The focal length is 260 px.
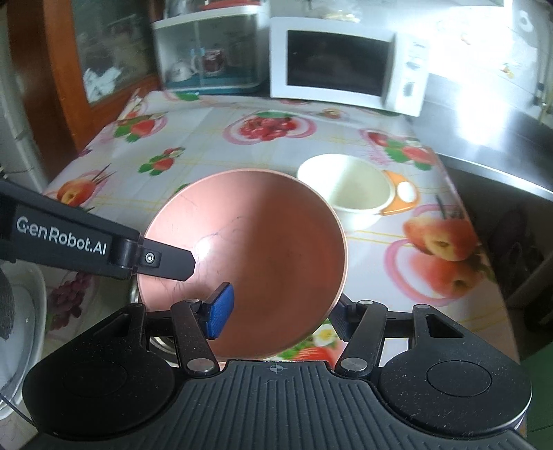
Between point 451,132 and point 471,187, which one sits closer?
point 451,132

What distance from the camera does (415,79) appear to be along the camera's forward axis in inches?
21.37

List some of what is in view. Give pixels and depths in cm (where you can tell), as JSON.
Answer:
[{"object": "orange mushroom-shaped plate", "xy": [401, 194], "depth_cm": 27.6}, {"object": "bowl", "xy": [256, 256], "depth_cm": 15.1}, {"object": "glass-front cabinet", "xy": [211, 55]}]

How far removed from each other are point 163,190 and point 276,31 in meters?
0.506

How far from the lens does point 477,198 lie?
1.090m

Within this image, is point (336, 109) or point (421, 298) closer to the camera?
point (421, 298)

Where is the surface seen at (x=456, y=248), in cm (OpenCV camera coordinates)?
(23.0, 2.4, 27.7)

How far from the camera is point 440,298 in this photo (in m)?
0.237

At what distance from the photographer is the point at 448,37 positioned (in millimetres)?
635

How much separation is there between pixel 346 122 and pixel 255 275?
0.531 m

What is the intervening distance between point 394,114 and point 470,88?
0.556 metres

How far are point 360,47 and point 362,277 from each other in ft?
1.951

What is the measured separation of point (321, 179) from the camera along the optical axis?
1.097 ft

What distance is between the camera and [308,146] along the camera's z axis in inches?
17.90

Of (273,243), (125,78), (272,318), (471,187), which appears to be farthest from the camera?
(471,187)

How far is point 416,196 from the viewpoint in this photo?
276 mm

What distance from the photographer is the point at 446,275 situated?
0.256 metres

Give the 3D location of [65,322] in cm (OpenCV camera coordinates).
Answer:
(-24.3, 10.6, 20.8)
